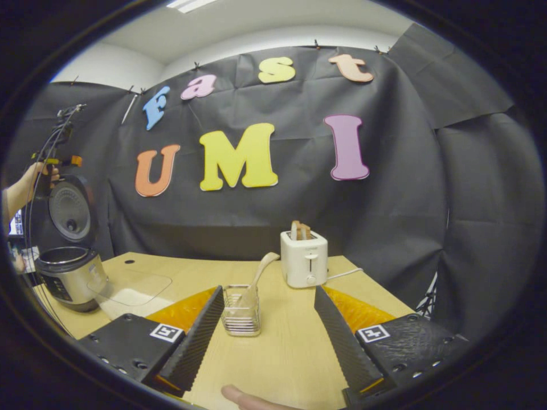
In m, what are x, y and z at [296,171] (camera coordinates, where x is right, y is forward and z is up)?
(0.087, 0.689, 0.145)

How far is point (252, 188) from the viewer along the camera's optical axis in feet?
2.402

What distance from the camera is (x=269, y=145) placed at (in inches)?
28.27

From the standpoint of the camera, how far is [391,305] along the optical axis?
1.040 feet

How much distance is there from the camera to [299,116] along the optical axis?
2.284 ft

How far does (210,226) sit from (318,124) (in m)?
0.645

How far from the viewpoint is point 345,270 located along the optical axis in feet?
1.890

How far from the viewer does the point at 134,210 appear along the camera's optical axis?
0.820 meters

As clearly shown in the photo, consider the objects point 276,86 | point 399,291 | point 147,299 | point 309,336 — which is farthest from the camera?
point 276,86

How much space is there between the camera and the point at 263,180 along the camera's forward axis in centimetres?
72.0

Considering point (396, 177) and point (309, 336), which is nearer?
point (309, 336)

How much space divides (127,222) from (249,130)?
35.04 inches

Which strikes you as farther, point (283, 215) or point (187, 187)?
point (187, 187)

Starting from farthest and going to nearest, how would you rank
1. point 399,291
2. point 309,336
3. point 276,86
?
point 276,86 > point 399,291 > point 309,336

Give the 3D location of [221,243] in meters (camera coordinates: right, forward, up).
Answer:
(-0.217, 0.756, -0.181)

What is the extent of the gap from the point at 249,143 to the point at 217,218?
0.377 m

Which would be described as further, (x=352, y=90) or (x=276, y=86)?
(x=276, y=86)

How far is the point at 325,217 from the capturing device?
69.1 centimetres

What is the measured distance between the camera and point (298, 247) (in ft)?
1.573

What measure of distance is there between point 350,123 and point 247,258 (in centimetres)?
75.1

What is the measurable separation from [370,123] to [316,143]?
0.824 feet

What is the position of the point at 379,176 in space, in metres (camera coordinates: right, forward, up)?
(0.408, 0.636, 0.132)

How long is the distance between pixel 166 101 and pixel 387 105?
49.37 inches
